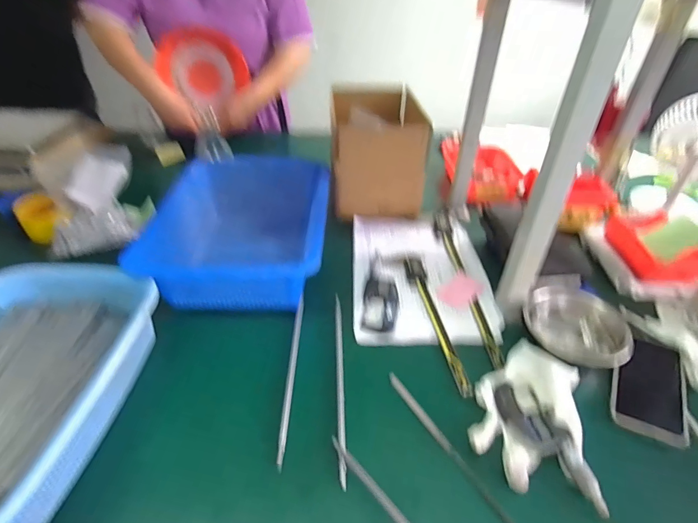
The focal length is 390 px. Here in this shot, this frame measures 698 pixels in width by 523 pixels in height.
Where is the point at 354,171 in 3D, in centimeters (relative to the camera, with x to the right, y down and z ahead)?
(1.2, -18.1, 79.0)

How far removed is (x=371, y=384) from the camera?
19.80 inches

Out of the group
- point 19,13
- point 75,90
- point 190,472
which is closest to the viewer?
point 190,472

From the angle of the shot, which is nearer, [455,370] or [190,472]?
[190,472]

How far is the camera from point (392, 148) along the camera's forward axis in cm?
75.9

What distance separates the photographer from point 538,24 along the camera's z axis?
2.923ft

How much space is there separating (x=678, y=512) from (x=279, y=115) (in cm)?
112.6

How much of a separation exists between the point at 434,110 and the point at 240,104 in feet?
1.849

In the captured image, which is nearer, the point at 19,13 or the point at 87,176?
the point at 87,176

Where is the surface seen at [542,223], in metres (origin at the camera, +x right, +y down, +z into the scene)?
(0.235, -0.046, 0.477)

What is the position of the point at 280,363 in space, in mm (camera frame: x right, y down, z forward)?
(-89, 134, 516)

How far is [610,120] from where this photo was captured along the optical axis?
2.394ft

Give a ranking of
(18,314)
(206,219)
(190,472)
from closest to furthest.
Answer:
1. (190,472)
2. (18,314)
3. (206,219)

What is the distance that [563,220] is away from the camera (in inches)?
29.73

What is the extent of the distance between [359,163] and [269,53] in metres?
0.416

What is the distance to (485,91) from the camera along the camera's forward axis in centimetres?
67.5

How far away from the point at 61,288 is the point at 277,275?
0.973 ft

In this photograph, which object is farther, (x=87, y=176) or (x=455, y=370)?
(x=87, y=176)

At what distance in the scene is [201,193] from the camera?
0.714 metres

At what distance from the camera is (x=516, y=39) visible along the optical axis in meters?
0.930

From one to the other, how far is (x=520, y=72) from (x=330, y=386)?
0.893 metres

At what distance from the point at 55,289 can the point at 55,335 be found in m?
0.071

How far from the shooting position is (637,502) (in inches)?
18.00
